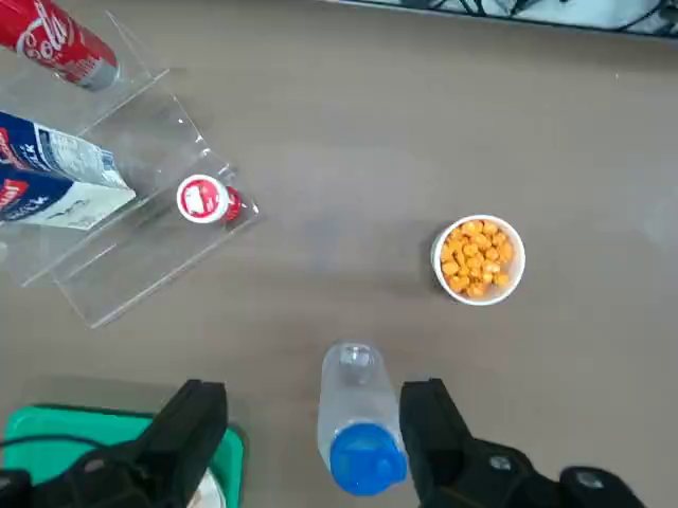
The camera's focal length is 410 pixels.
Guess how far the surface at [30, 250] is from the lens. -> In camera coordinates, the surface at [30, 250] has a depth of 57.8 centimeters.
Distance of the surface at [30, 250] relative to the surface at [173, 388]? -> The estimated distance from the surface at [30, 250] to the surface at [173, 388] is 28.3 centimeters.
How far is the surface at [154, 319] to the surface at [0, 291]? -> The real-world distance between the surface at [154, 319] and the surface at [0, 291] is approximately 22.2 centimeters.
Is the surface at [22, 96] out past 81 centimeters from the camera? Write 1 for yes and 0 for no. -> 0
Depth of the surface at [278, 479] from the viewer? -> The estimated depth of the surface at [278, 479] from the camera is 61.8 centimeters.
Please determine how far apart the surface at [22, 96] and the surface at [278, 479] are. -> The vector from the surface at [22, 96] to the surface at [278, 479] has a length of 65.8 centimeters.
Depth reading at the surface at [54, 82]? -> The surface at [54, 82] sits 55.8 centimeters from the camera.
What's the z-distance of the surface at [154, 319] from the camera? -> The surface at [154, 319] lies at roughly 59.1 centimeters from the camera.
